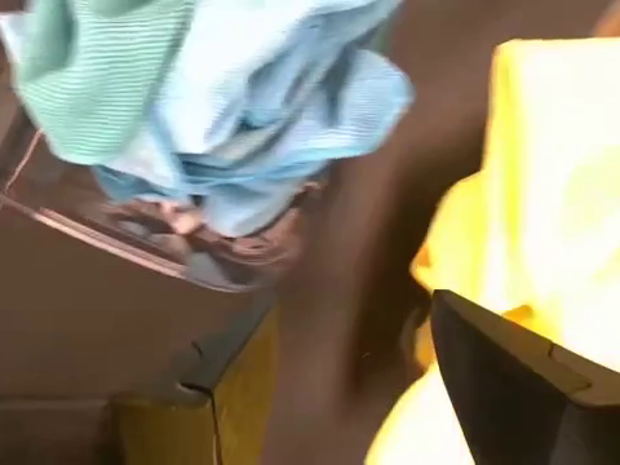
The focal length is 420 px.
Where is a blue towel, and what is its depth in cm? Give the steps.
Pixel: (282, 101)
Opposite edges: (180, 51), (346, 155)
Size in pixels = sqrt((346 - 180)**2 + (155 - 51)**2) = 196 px
Actual size ~ 7.9 cm
Distance from the camera = focal length * actual size / size in pixels = 420 * 7.9 / 196 = 16.9 cm
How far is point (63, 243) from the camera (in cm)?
29.1
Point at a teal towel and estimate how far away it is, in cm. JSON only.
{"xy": [101, 45], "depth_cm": 17.3}
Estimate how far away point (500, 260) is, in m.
0.17
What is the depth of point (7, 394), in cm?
28.8
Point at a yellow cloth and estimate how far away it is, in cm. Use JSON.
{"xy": [578, 238], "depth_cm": 16.6}
